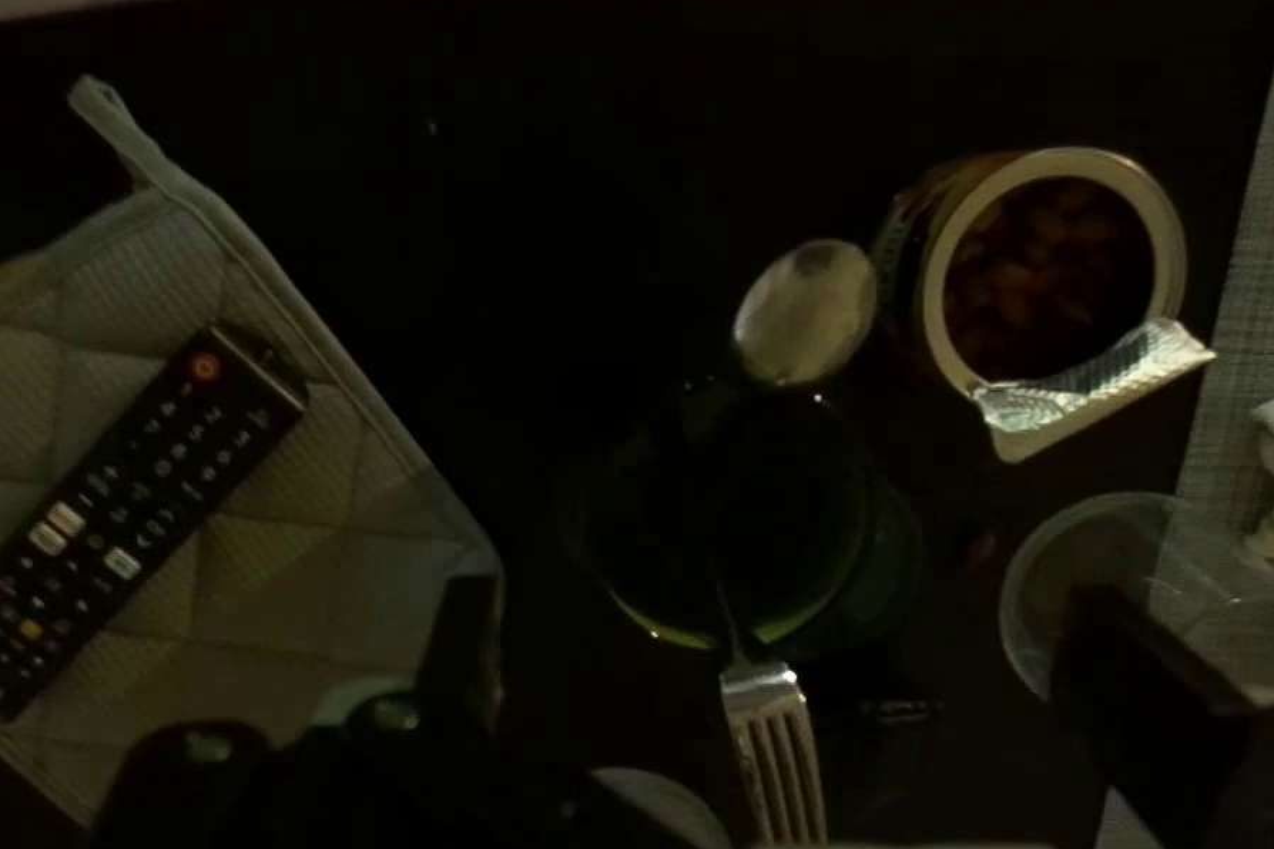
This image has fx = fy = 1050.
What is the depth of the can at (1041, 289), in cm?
33.1
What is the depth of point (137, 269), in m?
0.355
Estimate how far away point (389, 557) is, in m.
0.393
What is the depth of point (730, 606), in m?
0.311
